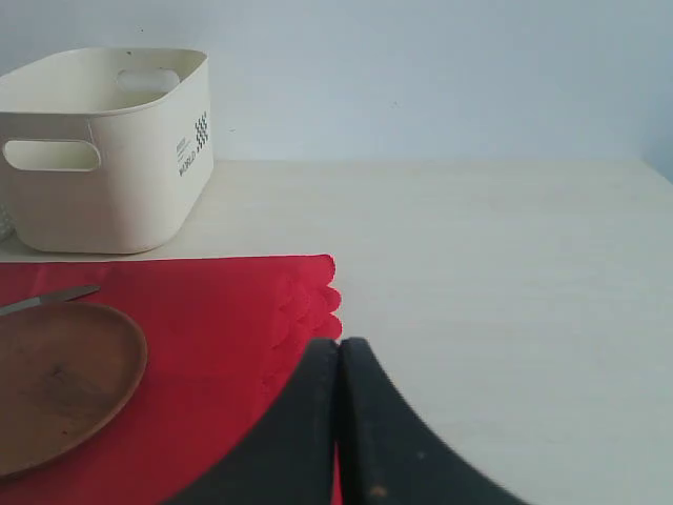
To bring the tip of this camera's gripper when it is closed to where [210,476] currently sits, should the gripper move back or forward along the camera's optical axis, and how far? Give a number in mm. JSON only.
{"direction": "back", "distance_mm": 54}

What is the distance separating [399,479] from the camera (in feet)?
0.216

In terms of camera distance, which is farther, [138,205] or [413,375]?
[138,205]

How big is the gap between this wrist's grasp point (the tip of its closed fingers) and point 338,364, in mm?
21

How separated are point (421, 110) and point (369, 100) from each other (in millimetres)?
68

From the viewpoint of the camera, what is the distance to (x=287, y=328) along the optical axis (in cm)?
40.1

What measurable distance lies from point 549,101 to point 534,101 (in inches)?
0.72

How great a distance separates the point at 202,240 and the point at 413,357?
249 millimetres

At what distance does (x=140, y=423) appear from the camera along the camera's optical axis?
1.067 feet

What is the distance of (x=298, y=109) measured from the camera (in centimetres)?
66.2

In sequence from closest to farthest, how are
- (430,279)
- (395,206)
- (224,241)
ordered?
1. (430,279)
2. (224,241)
3. (395,206)

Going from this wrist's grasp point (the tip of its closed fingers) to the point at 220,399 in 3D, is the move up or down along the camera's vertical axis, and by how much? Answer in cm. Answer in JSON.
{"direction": "down", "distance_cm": 7.6}

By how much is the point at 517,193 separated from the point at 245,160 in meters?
0.350

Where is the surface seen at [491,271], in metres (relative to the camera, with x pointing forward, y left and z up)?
(0.481, -0.145, -0.037)

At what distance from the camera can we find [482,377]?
1.213ft

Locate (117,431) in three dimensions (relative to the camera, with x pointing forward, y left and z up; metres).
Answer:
(0.319, 0.132, -0.122)

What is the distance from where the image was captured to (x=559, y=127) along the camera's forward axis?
26.53 inches

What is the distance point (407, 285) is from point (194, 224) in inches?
9.28

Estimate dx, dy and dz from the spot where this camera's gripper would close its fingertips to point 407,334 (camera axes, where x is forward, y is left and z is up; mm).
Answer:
(287, -56, -47)

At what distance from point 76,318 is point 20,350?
0.136 feet

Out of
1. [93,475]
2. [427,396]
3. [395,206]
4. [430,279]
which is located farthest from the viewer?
[395,206]

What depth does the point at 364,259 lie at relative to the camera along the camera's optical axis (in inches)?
19.50

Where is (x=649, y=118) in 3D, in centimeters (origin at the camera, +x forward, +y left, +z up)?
(66.7, -40.1, 14.4)

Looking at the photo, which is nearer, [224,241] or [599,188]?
[224,241]

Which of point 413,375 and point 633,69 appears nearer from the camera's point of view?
point 413,375

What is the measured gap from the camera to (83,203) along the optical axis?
46.2 centimetres

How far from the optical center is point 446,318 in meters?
0.424
